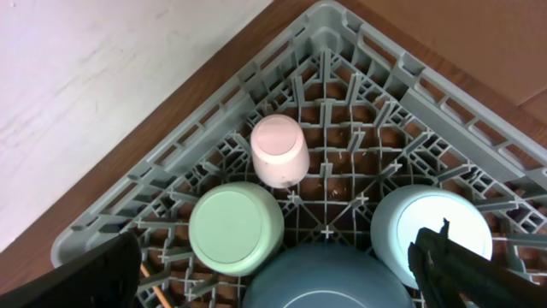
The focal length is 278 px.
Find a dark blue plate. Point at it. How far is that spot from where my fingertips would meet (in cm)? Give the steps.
Where the fingertips would meet: at (270, 255), depth ≈ 9.5 cm
Dark blue plate: at (329, 278), depth ≈ 27.2 cm
Forward = object depth - fingertip depth = 27.2 - 9.5 = 17.7 cm
Right of the fingertips ≈ 5.8 cm
Down from the fingertips ≈ 8.9 cm
Straight-line distance = √(forward² + right² + down²) = √(17.7² + 5.8² + 8.9²) = 20.6 cm
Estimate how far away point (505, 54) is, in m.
0.39
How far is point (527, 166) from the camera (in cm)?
30.7
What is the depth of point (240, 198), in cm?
32.2
